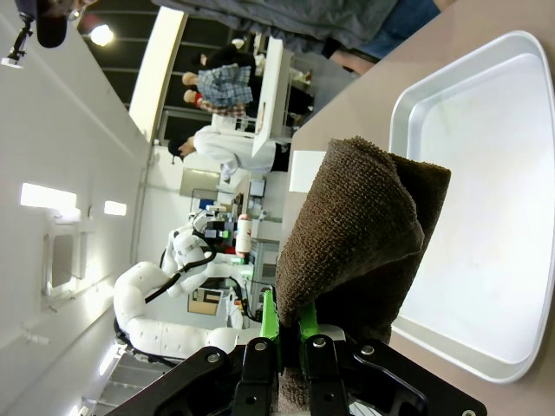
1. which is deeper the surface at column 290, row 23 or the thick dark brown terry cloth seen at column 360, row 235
surface at column 290, row 23
